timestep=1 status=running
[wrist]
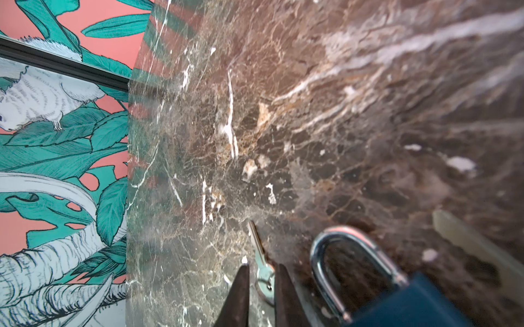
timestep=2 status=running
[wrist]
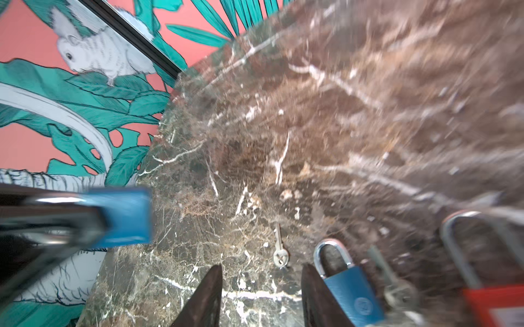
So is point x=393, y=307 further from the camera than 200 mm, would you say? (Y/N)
N
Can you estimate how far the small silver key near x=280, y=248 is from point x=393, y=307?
101 mm
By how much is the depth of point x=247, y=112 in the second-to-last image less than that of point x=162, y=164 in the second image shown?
323 mm
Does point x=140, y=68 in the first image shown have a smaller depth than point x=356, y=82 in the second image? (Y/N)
N
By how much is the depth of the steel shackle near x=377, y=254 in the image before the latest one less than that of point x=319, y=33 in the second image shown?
219 mm
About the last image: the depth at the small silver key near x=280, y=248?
199 mm
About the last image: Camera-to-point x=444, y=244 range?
130 mm
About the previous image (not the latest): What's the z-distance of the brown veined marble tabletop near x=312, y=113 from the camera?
95 mm
